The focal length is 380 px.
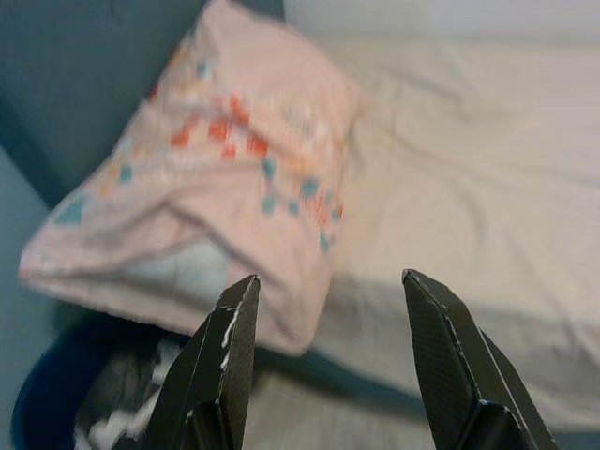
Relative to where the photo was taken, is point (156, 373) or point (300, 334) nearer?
point (300, 334)

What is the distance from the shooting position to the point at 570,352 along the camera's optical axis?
18.46 inches

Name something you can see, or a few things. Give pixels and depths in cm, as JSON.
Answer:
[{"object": "pillow", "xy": [216, 178], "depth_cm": 50.0}]

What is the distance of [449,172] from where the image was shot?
669mm

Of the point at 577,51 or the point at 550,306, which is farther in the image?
the point at 577,51

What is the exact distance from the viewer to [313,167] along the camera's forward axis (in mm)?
569

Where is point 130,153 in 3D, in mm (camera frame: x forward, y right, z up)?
(554, -252, 104)

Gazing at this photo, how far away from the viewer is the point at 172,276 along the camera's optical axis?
477mm

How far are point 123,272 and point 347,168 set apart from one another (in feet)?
1.366

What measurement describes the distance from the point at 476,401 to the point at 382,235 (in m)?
0.514

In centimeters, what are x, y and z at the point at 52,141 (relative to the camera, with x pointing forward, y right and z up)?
(51.8, -34.4, 11.4)

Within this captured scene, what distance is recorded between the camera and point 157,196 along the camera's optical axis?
18.66 inches

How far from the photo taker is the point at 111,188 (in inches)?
19.36

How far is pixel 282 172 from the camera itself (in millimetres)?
534

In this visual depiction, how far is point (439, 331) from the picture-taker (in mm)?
86

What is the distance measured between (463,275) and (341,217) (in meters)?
0.198

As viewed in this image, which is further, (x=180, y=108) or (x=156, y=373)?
(x=156, y=373)

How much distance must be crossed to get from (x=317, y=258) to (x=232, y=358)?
0.424 m
